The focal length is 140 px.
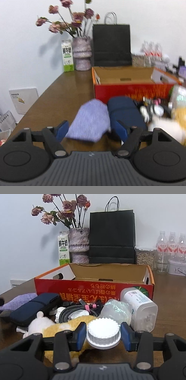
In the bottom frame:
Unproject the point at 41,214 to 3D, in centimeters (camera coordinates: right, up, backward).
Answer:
(-43.0, 58.5, -96.1)

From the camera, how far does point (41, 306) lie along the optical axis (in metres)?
0.288

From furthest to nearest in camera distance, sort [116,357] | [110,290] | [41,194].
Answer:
[41,194] > [110,290] > [116,357]

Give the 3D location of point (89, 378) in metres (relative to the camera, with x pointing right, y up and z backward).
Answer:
(-0.002, -0.037, -0.047)

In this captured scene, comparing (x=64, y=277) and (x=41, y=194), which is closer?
(x=64, y=277)

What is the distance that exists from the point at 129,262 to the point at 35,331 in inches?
24.83

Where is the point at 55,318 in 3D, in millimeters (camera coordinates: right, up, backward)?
(-89, -73, -313)

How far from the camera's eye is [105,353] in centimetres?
21.0

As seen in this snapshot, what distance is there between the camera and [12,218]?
1.080 metres

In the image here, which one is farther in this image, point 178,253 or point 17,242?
point 17,242

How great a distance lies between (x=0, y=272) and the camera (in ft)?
4.594

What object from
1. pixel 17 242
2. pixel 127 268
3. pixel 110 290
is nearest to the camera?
pixel 110 290

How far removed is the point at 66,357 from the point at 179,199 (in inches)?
36.42

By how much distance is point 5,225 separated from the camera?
3.751 ft

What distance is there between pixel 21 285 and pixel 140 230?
71.1cm

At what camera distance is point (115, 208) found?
0.756m

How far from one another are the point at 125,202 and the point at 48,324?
2.681 ft

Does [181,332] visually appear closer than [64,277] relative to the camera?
Yes

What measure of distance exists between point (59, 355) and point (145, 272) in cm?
49.3

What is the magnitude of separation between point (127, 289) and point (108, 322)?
0.499 feet

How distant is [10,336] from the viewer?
0.253 metres

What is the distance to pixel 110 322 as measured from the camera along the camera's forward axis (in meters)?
0.145

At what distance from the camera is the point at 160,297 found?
395 millimetres
